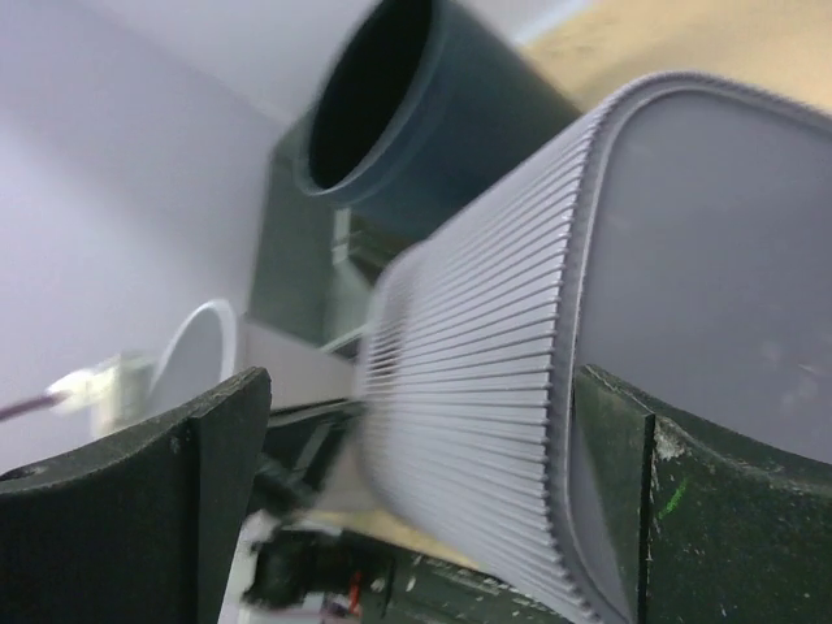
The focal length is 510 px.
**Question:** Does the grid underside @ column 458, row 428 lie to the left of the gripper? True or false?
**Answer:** False.

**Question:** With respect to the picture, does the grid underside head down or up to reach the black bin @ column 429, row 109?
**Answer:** Up.

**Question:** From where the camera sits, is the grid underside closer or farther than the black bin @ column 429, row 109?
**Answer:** Closer.

